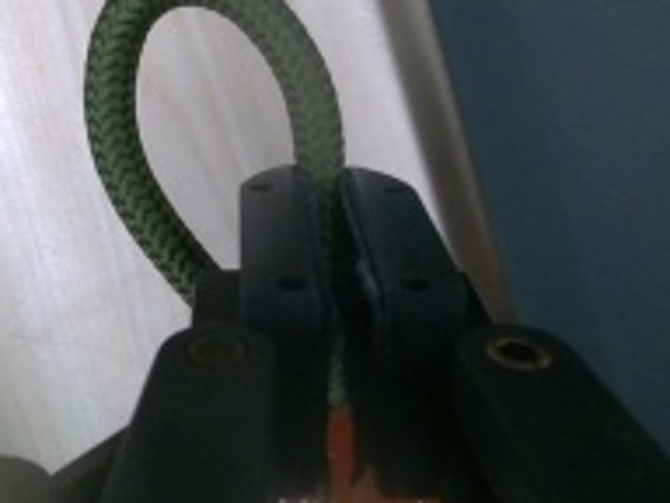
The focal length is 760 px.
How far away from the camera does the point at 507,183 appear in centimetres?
16.5

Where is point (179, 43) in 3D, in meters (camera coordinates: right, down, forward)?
(-0.035, -0.046, 0.162)

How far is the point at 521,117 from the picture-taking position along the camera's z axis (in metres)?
0.161

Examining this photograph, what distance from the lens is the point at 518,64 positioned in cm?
15.9

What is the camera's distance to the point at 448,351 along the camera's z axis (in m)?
0.078

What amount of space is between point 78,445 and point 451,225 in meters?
0.106

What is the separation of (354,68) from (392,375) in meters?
0.097

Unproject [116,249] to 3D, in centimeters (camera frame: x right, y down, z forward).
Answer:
(-5.1, 0.0, 17.4)

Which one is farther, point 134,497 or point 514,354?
point 514,354

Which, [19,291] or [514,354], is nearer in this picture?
[514,354]

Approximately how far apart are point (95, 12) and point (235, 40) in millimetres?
32

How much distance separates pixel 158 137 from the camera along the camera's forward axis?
16.8 centimetres

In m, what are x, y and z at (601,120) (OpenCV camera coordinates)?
(0.054, -0.027, 0.161)

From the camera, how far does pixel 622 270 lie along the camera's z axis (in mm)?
168

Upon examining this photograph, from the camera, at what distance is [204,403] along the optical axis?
0.065 meters

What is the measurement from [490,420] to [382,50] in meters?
0.110

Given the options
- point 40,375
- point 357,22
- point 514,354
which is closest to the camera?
point 514,354

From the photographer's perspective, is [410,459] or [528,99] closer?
[410,459]

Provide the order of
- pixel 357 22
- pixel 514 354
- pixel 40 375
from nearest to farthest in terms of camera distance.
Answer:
pixel 514 354 < pixel 357 22 < pixel 40 375

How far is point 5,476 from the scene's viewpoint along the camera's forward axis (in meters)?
0.060

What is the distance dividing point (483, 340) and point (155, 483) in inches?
1.39

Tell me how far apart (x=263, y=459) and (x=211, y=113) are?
0.389 ft

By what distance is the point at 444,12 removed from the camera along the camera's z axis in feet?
0.511
